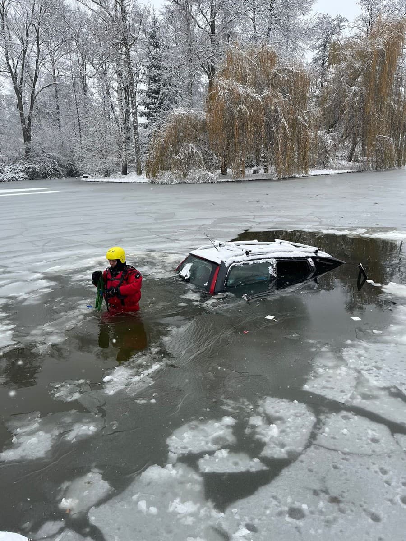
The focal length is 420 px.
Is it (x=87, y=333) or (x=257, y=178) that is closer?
(x=87, y=333)

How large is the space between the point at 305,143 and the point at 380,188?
6.19m

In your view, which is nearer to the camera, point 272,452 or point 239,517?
point 239,517

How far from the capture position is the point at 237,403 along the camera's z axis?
14.7ft

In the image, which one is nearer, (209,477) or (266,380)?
(209,477)

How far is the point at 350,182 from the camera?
2547cm

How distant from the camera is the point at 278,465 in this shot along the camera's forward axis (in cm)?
357

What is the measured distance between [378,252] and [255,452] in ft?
26.4

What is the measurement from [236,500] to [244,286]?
450 centimetres

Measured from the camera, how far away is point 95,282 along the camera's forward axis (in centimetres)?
645

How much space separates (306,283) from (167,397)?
4375mm

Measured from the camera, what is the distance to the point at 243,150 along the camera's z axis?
87.8 feet

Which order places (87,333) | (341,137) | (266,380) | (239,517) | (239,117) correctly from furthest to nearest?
(341,137)
(239,117)
(87,333)
(266,380)
(239,517)

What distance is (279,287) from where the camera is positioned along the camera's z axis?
25.3 ft

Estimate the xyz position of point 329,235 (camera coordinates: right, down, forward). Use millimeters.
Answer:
(3840, -1075, 12602)

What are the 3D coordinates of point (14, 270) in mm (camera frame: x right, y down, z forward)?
(-4387, 5, 9648)

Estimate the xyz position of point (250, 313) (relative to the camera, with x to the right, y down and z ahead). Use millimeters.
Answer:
(761, 695, 6703)

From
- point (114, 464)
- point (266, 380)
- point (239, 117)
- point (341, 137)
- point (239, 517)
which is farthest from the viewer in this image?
point (341, 137)

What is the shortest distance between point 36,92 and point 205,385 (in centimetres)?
5174

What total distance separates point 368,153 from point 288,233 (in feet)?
69.6

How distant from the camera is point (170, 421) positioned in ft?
13.8

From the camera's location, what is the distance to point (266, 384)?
15.7ft

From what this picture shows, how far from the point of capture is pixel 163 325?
649 cm
